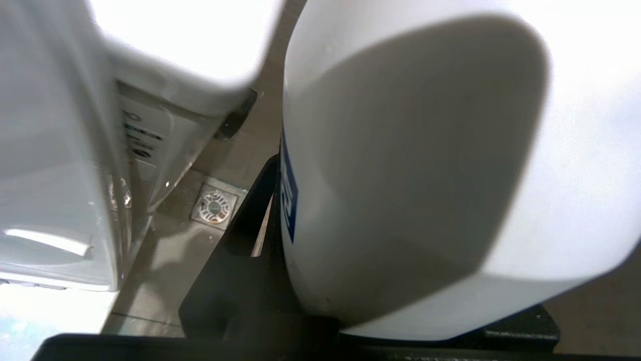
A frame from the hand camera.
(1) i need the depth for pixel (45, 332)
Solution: Pixel (45, 332) is at a depth of 33.0 centimeters.
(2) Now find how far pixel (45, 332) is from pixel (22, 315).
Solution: The real-world distance between pixel (22, 315) and pixel (45, 332) is approximately 2.8 centimeters.
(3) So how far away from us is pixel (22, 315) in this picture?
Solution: The z-distance from the camera to pixel (22, 315) is 32.1 centimeters.
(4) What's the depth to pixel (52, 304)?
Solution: The range from the camera to pixel (52, 304) is 33.5 centimeters.
